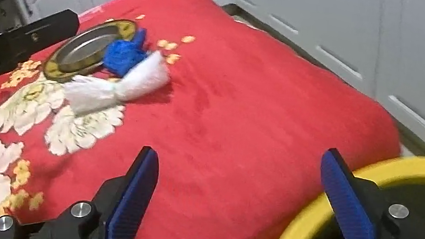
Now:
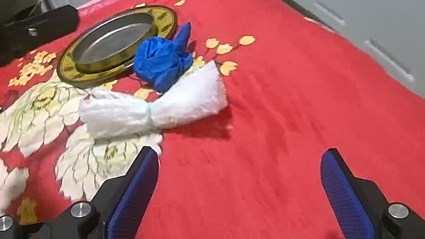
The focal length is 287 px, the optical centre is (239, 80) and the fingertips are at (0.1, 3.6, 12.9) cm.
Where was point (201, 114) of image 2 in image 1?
[151, 87]
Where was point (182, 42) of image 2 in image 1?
[139, 42]
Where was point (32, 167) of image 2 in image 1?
[26, 140]
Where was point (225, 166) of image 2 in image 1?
[168, 123]
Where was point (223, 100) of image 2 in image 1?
[167, 78]
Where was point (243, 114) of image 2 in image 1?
[181, 87]
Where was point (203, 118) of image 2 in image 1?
[152, 90]
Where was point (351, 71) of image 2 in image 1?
[262, 52]
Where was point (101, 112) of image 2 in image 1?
[80, 90]
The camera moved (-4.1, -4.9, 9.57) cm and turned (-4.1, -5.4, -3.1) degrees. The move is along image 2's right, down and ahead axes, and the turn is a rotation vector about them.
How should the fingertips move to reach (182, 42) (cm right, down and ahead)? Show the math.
Match in image 1: (139, 42)
Lens distortion: too large to triangulate
Depth by eye ~ 31.4 cm
Right of the camera ~ -6.4 cm
Down from the camera ~ -4.3 cm
Offset = (right, down, depth) - fingertips = (-6.4, -4.3, 31.4) - (0.1, 3.6, 12.9) = (-6.5, -7.9, 18.5) cm
Would the fingertips close on that exact spot? no
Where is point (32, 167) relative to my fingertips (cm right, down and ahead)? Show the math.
Match in image 1: (26, 140)
Lens distortion: too large to triangulate
Depth by eye ~ 23.4 cm
Right of the camera ~ -22.0 cm
Down from the camera ~ 9.2 cm
Offset = (right, down, depth) - fingertips = (-22.0, 9.2, 23.4) - (0.1, 3.6, 12.9) = (-22.1, 5.6, 10.5) cm
Would the fingertips close on that exact spot? no
